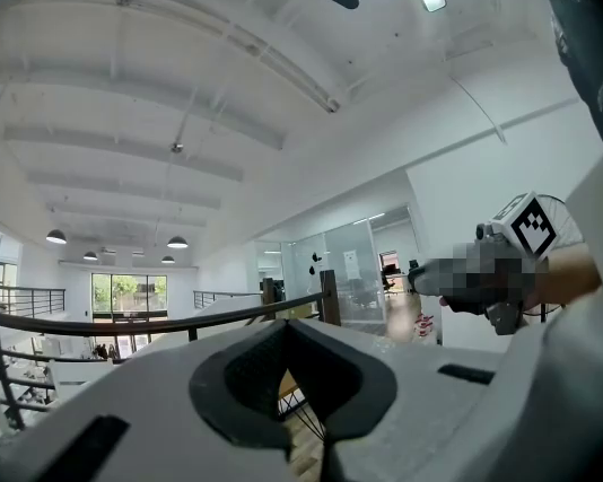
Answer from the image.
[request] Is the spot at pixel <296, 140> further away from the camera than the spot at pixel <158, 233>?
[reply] Nope
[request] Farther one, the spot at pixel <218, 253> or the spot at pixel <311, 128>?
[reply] The spot at pixel <218, 253>
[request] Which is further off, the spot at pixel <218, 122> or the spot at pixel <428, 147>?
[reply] The spot at pixel <218, 122>
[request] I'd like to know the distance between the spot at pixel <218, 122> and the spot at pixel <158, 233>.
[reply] 18.6 ft
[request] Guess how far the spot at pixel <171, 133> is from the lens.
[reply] 7.5 ft
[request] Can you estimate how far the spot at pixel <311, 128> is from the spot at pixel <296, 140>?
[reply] 1.2 ft
